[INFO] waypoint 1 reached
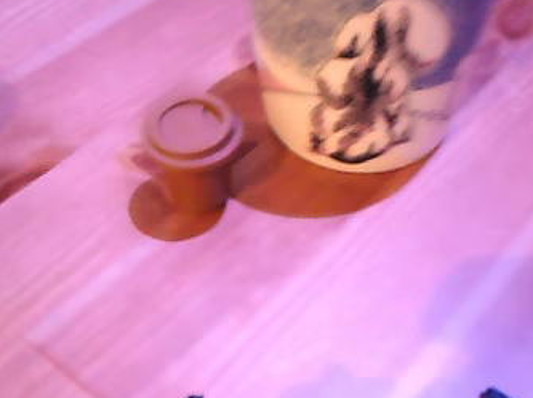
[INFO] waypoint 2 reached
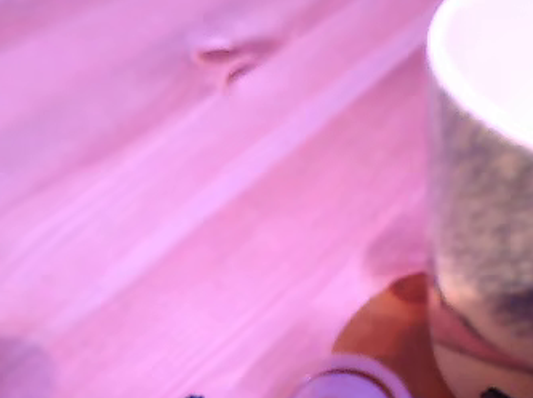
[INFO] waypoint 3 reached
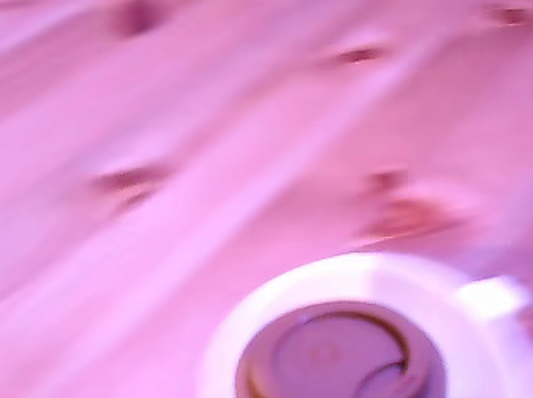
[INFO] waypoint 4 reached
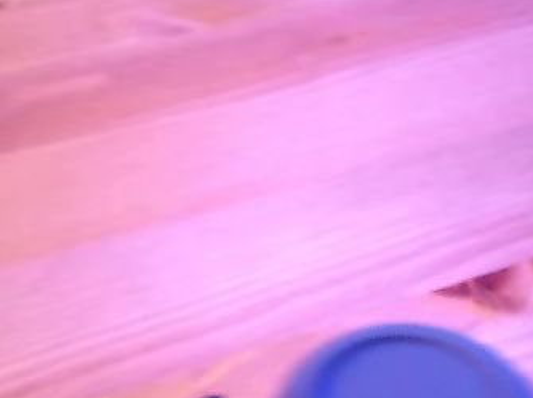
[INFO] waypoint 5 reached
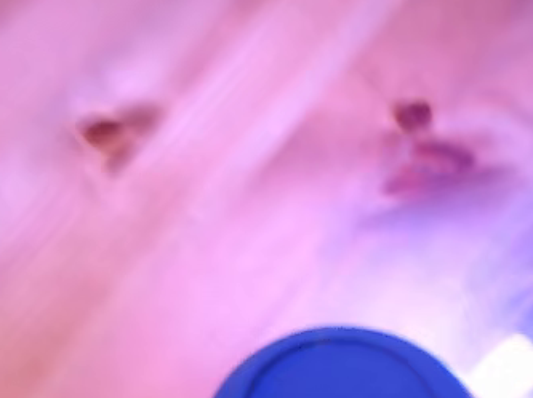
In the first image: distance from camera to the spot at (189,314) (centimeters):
21.4
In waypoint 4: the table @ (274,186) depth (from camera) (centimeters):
18.9
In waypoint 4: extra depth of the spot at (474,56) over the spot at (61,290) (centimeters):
6.5
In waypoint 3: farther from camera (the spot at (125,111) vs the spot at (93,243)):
spot at (125,111)
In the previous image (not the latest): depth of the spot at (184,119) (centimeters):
21.5
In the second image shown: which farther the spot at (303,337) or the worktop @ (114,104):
worktop @ (114,104)
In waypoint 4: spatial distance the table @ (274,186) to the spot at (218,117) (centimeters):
3.7
